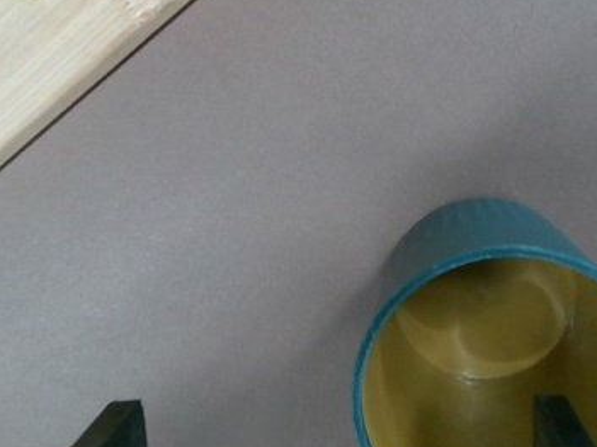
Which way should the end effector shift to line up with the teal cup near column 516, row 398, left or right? right
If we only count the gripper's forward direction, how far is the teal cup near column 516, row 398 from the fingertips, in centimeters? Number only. 7.7
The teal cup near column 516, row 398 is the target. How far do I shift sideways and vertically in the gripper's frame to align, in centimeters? right 6.1, down 3.5
